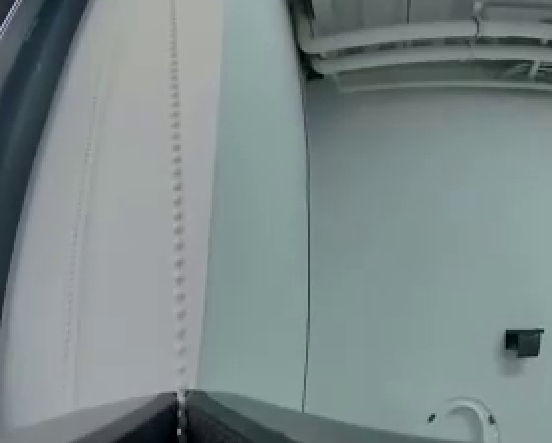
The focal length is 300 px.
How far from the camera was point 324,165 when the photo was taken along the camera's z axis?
1.85 metres

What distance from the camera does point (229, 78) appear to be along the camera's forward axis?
244mm

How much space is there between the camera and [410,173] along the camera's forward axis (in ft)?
5.89

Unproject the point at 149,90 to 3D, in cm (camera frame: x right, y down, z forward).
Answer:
(-10.6, -12.0, 24.1)

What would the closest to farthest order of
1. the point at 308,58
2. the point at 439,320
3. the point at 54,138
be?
the point at 54,138 → the point at 439,320 → the point at 308,58

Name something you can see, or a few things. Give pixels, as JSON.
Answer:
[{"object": "chain", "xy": [173, 142]}]

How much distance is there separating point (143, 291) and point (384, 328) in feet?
5.09

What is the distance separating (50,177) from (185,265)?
0.19 metres

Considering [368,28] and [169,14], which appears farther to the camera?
[368,28]

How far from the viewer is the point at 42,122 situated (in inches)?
10.65

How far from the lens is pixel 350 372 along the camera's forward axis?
1426mm

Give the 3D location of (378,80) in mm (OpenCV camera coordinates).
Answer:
(704, -919, 1968)

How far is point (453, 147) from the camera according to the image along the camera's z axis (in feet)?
5.99

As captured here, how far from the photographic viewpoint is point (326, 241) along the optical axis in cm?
169.7

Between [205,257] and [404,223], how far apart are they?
5.550 feet

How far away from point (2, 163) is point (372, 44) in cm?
188.7

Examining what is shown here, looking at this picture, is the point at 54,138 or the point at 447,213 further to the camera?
the point at 447,213

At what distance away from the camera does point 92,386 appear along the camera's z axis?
0.558 feet
